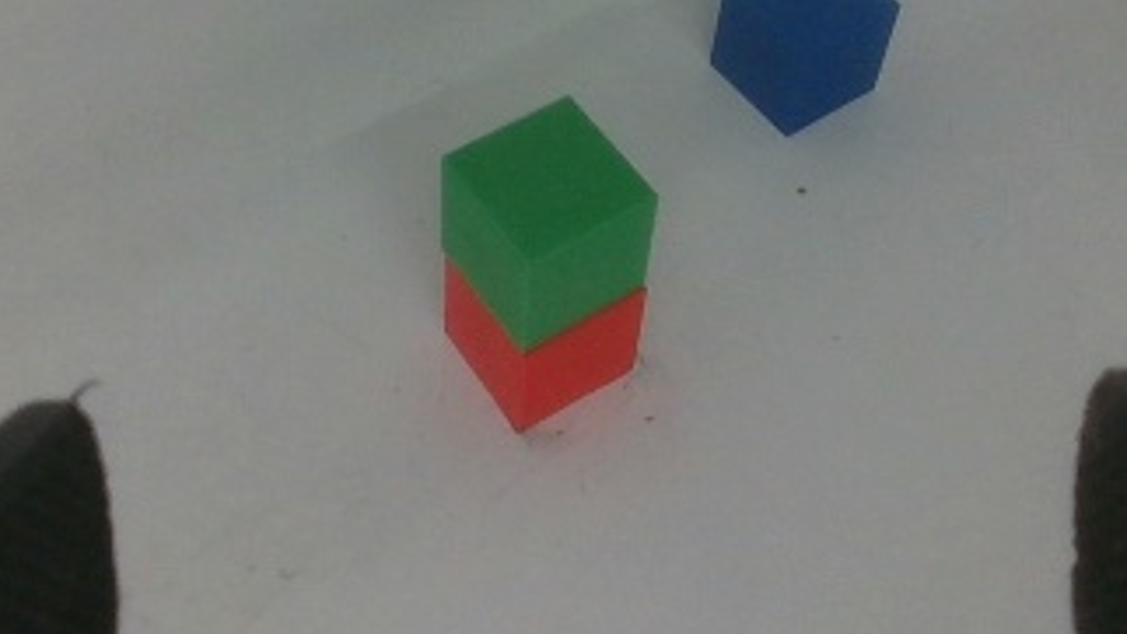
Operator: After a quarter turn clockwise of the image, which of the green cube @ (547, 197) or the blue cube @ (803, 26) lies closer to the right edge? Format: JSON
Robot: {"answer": "the blue cube"}
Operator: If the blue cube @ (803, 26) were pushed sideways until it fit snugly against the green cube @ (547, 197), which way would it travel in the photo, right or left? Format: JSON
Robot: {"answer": "left"}
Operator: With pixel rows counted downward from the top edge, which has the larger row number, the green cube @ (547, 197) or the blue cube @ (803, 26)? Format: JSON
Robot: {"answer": "the green cube"}
